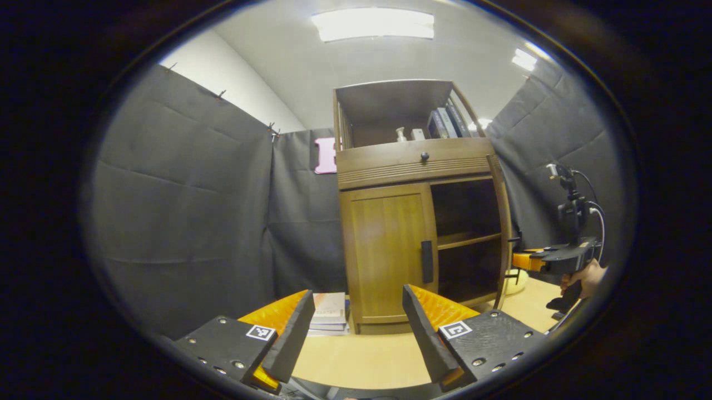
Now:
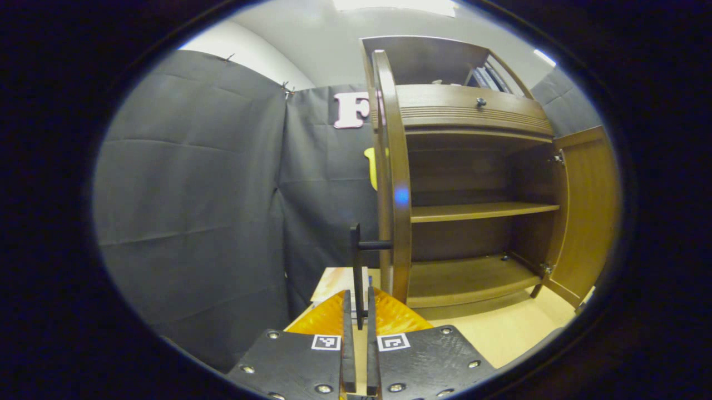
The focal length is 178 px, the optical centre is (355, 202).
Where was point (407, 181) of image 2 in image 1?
moved
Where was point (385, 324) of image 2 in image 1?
on the gripper
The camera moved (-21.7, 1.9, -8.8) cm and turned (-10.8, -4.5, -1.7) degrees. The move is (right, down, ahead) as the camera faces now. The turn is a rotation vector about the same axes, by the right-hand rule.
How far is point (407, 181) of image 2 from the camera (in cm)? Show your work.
In image 1: it moved, so can't triangulate
Depth ≈ 13.3 cm
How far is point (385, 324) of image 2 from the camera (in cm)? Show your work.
In image 1: it moves with the camera, so can't triangulate
Depth ≈ 7.6 cm
